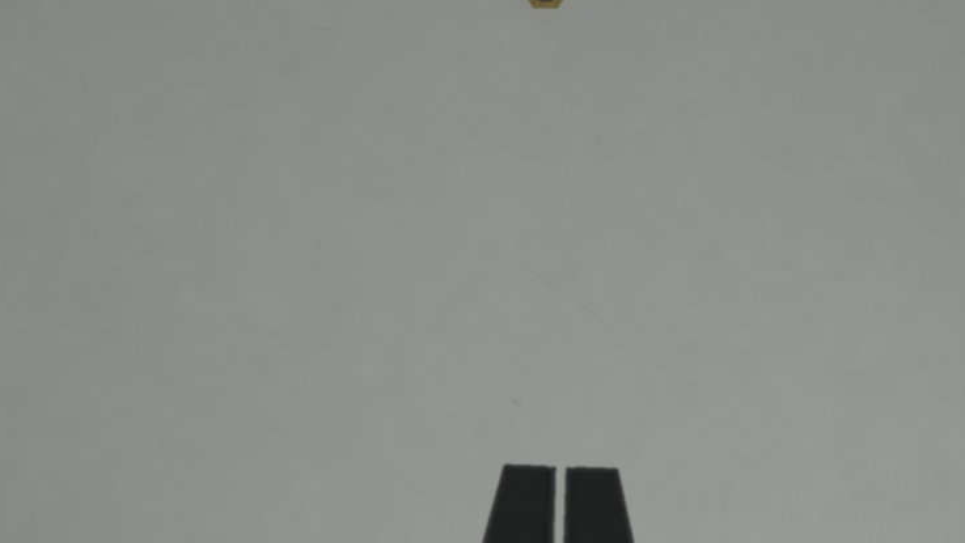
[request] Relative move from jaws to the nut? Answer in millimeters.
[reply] 6 to the left; 11 up; 221 forward
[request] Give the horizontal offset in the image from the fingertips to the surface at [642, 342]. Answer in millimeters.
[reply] 26 to the right
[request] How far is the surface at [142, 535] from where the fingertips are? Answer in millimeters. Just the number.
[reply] 332
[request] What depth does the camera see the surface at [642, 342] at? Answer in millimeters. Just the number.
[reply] 358
